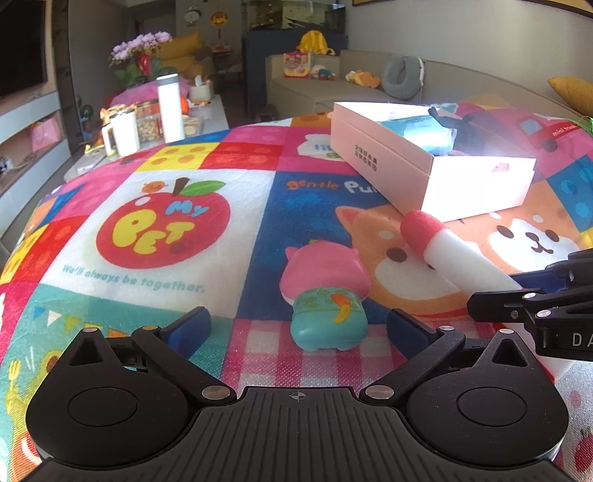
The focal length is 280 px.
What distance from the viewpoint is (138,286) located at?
0.172 meters

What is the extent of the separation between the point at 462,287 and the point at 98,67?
4.282 metres

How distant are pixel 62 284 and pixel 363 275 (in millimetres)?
230

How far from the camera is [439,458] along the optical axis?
36 mm

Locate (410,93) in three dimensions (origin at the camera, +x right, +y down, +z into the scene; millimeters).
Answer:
(615, -828, 1263)

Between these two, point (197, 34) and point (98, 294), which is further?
point (197, 34)

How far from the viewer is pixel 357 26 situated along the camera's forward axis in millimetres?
1944

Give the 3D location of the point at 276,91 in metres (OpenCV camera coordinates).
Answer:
(-0.162, -1.176, 1.890)

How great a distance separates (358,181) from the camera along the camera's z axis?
29.4 cm

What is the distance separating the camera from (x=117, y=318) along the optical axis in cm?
14.9

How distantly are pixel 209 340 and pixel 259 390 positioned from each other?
0.308ft

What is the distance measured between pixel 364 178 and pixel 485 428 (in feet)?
0.942

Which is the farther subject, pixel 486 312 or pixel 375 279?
pixel 375 279

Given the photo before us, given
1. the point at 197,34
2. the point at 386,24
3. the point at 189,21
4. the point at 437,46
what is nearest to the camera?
the point at 437,46

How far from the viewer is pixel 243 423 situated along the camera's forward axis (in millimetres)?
49

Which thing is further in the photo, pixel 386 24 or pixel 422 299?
pixel 386 24

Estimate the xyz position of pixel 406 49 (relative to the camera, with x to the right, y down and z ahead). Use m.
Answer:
(0.778, -1.399, 1.513)

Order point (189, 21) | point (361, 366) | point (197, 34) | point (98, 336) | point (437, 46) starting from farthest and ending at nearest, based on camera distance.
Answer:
point (189, 21) > point (197, 34) > point (437, 46) > point (361, 366) > point (98, 336)

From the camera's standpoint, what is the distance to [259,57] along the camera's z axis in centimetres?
203.5

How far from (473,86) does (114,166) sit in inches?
54.26

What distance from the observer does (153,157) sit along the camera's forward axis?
0.351 m

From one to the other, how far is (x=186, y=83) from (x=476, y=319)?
57.70 inches

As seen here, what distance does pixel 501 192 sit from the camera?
0.239 metres
